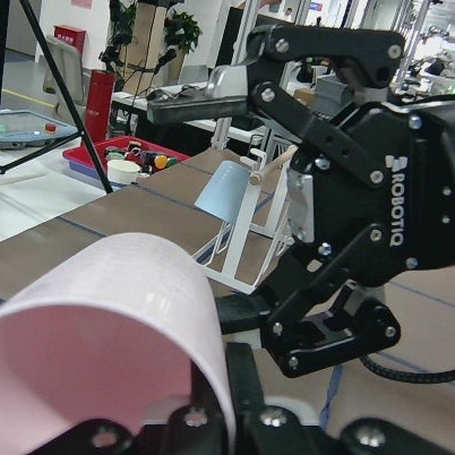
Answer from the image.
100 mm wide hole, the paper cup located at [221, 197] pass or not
Yes.
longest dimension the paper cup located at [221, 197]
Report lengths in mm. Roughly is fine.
82 mm.
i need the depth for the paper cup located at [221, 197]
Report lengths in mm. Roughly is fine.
772 mm.
